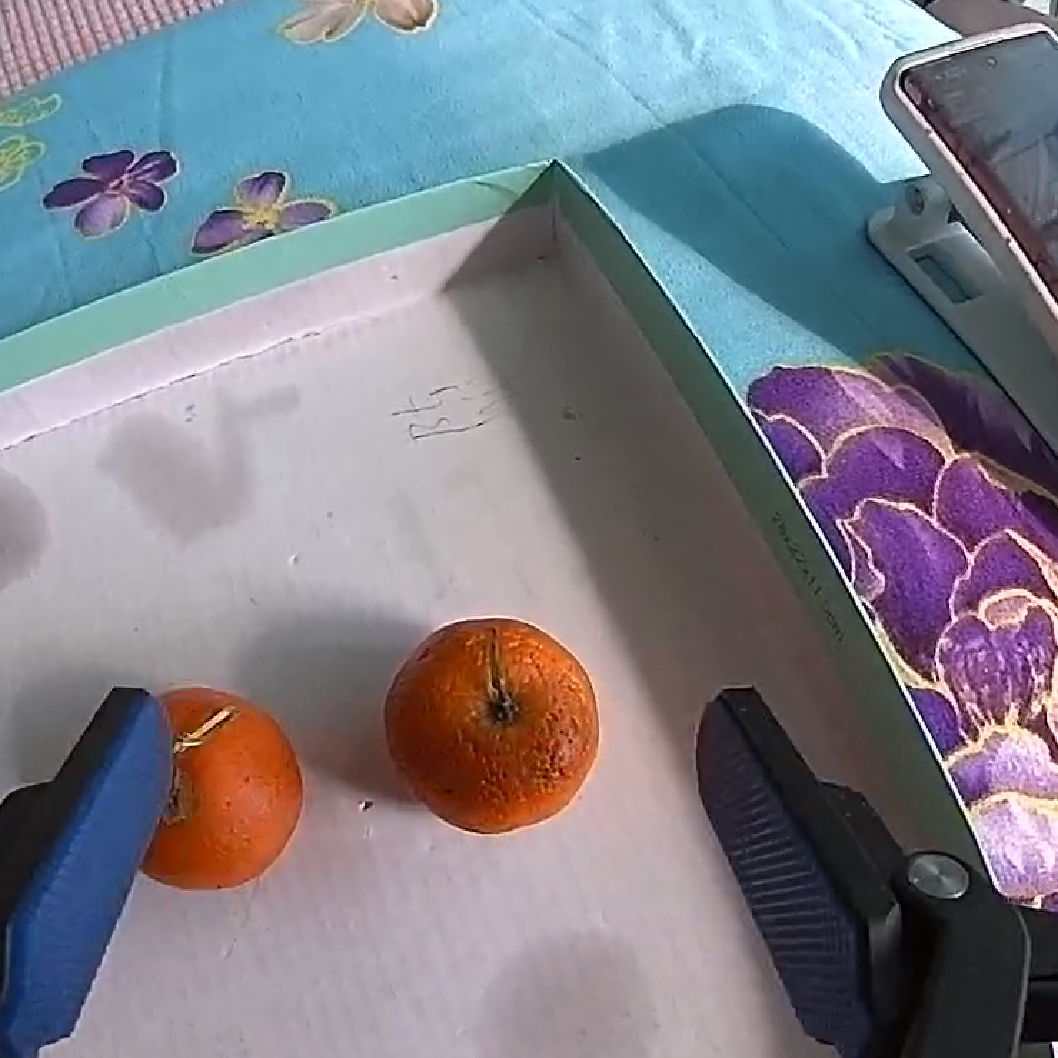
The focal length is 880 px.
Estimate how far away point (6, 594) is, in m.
0.186
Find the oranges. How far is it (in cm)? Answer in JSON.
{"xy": [493, 742], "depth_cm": 13.0}
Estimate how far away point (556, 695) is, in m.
0.135
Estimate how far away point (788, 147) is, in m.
0.235
